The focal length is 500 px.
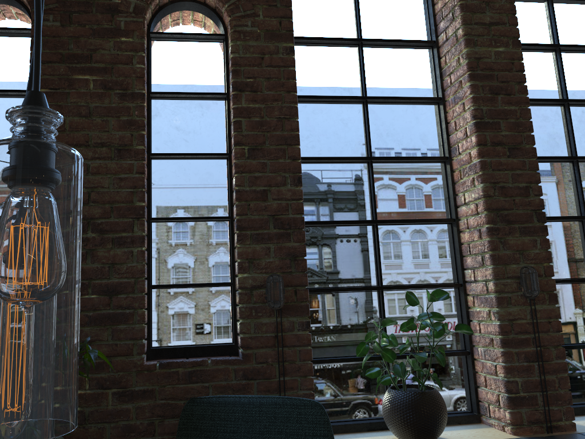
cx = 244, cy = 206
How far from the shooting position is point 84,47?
2.33 m

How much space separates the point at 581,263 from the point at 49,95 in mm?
2895

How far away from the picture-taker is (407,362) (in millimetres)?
2548

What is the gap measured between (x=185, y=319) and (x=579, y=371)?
6.86 ft

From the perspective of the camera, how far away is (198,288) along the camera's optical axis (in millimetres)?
2342

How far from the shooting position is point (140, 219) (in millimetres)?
2222

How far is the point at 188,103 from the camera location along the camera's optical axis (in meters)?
2.50

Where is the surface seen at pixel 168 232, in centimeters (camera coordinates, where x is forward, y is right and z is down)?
(237, -36, 12)

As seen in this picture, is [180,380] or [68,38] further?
[68,38]

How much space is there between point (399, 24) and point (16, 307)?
2966mm

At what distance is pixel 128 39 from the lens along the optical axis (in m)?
2.38

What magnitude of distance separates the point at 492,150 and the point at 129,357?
1975mm

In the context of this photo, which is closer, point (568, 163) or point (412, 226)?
point (412, 226)

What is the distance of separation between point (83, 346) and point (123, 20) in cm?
150

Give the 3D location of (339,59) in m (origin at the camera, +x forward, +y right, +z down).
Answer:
(2.81, 0.53, -0.82)

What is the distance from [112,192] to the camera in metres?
2.23

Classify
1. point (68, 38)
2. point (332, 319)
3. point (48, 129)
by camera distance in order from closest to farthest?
point (48, 129) < point (68, 38) < point (332, 319)

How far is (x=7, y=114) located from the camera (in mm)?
403

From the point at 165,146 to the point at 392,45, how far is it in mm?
1433

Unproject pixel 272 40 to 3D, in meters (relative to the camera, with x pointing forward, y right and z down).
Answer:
(2.46, 0.13, -0.81)

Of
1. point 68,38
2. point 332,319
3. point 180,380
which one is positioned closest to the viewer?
point 180,380

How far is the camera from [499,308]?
7.77ft

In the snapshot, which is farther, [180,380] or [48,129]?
[180,380]
